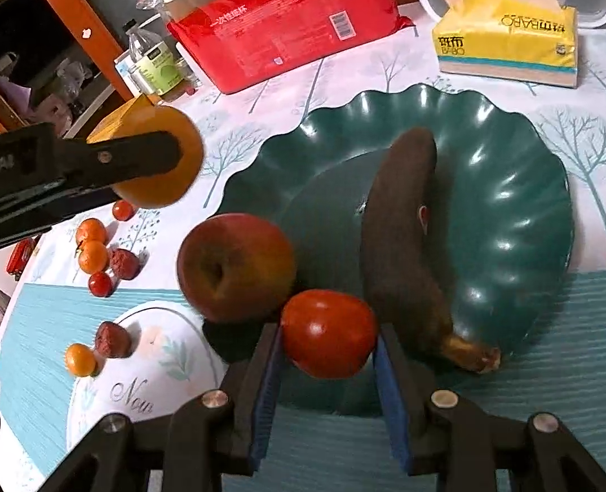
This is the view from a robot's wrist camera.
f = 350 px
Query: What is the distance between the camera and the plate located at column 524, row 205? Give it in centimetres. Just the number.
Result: 16
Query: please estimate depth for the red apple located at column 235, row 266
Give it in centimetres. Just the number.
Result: 17
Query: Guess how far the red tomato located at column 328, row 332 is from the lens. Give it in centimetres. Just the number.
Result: 11
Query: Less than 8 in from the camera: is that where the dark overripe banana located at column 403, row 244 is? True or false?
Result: True.
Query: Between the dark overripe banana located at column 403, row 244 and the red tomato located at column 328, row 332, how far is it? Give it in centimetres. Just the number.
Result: 7
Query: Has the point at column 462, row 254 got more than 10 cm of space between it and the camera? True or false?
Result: True.
